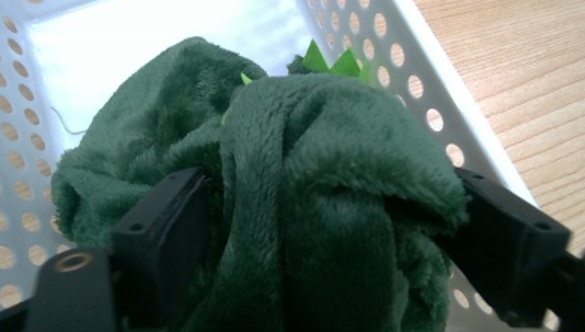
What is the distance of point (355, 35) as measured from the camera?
0.480 ft

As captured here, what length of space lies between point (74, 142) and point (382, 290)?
170mm

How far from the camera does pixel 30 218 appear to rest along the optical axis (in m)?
0.132

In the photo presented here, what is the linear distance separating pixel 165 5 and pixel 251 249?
0.177 meters

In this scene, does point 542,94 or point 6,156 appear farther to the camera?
point 542,94

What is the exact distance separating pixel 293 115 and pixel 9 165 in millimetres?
129

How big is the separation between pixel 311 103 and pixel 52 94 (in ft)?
0.544

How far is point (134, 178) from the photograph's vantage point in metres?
0.106

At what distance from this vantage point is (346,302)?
0.070 metres

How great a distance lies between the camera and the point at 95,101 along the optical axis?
0.175 metres

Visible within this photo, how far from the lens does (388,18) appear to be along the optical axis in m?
0.120

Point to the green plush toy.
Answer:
(300, 205)

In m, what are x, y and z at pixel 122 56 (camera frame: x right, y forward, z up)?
(-0.095, 0.182, 0.061)

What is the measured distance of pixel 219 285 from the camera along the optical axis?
0.071 m

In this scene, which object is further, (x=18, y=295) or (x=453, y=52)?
(x=453, y=52)

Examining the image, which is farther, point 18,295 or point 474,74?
point 474,74

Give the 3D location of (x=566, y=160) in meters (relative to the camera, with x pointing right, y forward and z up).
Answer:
(0.149, 0.179, 0.003)

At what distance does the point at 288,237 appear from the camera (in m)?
0.071
